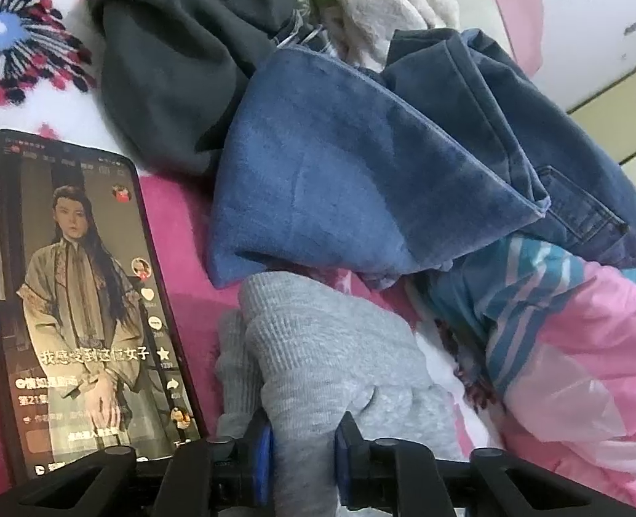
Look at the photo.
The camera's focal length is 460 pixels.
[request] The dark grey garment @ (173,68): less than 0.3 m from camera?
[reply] yes
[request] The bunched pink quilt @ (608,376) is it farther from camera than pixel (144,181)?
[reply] yes
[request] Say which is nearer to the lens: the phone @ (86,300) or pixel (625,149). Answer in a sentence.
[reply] Measured from the camera, the closer of the phone @ (86,300) and pixel (625,149) is the phone @ (86,300).
